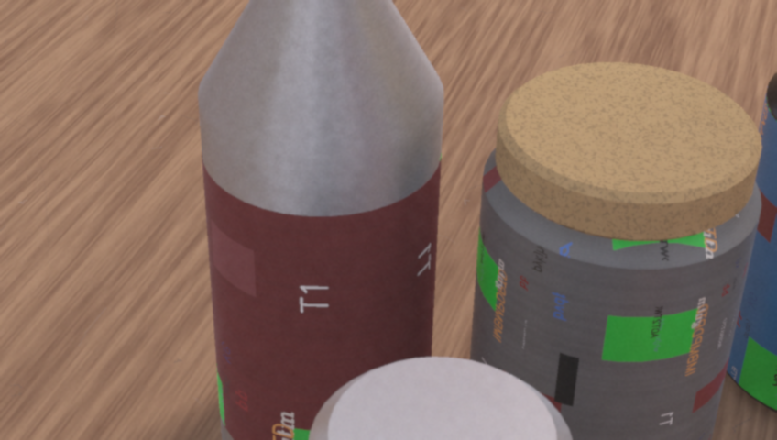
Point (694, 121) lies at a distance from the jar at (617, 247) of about 0.045 m.
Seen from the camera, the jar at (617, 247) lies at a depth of 0.352 m.
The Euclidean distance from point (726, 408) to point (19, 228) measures 0.280 m.
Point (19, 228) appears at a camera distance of 0.551 m.
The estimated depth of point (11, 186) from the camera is 0.574 m.
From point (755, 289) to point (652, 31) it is 0.269 m.
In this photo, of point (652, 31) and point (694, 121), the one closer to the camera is point (694, 121).
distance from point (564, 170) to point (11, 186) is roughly 0.301 m
